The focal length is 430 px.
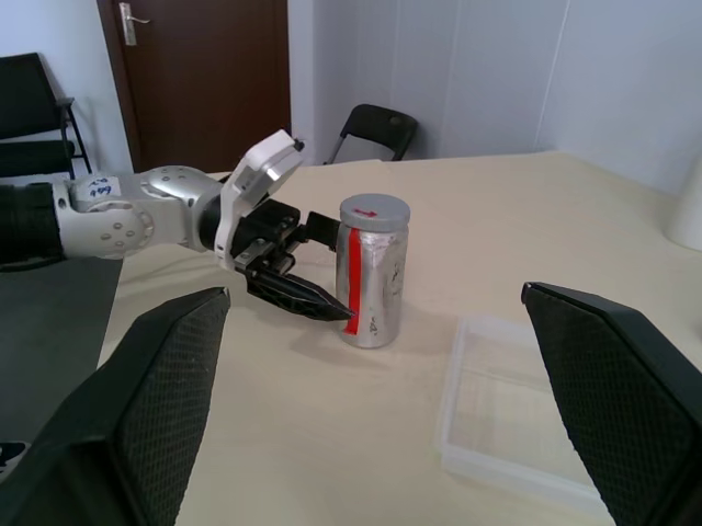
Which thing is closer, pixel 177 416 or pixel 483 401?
pixel 177 416

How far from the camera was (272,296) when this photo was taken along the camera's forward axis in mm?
310

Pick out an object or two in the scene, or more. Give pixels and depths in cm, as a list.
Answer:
- jar [372,272]: 30.1 cm

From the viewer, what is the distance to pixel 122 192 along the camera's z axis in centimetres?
31.1

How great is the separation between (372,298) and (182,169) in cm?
18.3

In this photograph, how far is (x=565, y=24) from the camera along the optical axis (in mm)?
826

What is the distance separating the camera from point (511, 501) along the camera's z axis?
9.11 inches

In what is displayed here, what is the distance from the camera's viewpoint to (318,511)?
222 millimetres

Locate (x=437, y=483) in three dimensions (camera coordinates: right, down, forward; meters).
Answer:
(0.051, 0.124, 0.239)

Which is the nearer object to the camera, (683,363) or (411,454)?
(683,363)

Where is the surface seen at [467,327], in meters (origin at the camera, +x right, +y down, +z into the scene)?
(0.086, 0.046, 0.305)

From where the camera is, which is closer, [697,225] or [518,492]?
[518,492]

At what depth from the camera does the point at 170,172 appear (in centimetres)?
33.8

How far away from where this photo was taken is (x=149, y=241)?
0.326 m

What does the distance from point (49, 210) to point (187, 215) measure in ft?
0.290

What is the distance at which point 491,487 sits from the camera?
23.8cm

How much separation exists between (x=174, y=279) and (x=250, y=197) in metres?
0.155

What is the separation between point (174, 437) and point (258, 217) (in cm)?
26.2
